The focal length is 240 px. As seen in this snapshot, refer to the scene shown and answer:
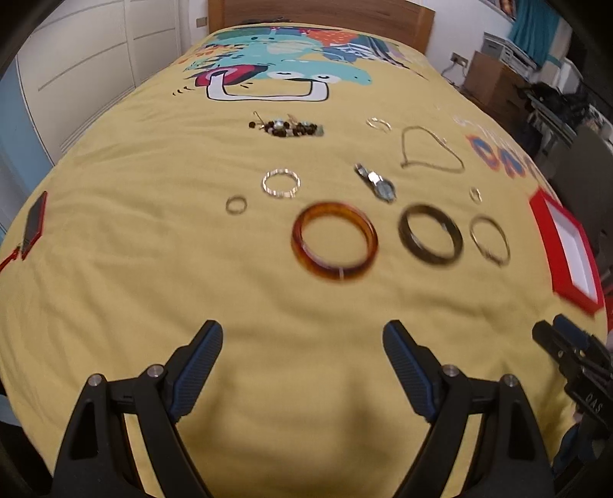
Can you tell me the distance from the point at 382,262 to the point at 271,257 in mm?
94

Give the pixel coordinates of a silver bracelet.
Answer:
(281,182)

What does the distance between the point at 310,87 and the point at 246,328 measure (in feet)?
1.43

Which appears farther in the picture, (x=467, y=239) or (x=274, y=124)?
(x=274, y=124)

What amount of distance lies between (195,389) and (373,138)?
0.33 m

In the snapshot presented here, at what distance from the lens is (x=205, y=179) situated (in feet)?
0.75

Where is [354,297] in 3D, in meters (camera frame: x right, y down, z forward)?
(0.040, 0.031, 0.179)

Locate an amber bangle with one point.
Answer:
[333, 242]

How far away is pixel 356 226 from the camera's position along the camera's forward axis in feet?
0.69

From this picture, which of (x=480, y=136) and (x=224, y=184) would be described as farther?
(x=480, y=136)

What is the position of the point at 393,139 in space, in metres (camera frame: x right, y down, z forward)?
(0.130, -0.172, 0.292)

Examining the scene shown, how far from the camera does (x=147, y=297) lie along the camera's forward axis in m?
0.16

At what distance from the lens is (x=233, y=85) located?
15.02 inches

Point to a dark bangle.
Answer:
[430, 235]

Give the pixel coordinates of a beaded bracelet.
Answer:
(288, 127)

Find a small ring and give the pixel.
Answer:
(236, 204)

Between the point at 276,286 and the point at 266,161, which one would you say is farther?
the point at 266,161

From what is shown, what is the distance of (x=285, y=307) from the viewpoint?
172 mm

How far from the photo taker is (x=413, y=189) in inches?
9.58

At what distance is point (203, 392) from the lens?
135 mm

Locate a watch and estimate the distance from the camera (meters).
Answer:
[377, 182], 0.241 meters

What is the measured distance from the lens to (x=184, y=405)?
2.56 inches

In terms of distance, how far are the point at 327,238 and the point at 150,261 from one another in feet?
0.53
